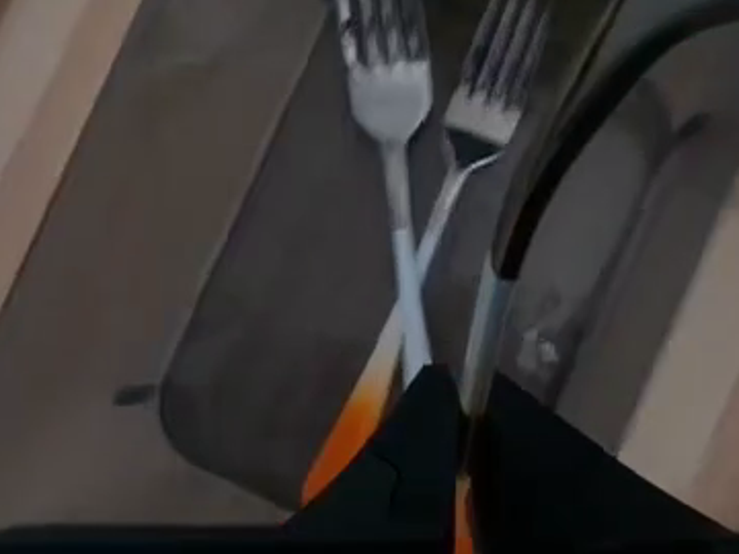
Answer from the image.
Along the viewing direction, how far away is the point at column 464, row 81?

0.212 m.

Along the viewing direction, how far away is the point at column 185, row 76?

0.227 m.

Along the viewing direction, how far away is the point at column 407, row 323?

0.205 m.

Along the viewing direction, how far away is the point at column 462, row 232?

0.210 m.

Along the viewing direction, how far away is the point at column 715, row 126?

0.207 m.

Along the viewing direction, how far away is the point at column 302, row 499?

0.211 m.

